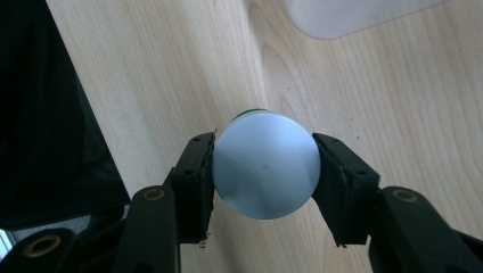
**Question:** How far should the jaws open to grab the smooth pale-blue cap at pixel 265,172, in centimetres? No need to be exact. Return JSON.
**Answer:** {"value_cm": 4}

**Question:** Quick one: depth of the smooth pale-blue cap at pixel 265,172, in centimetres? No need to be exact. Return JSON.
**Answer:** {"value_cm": 9}

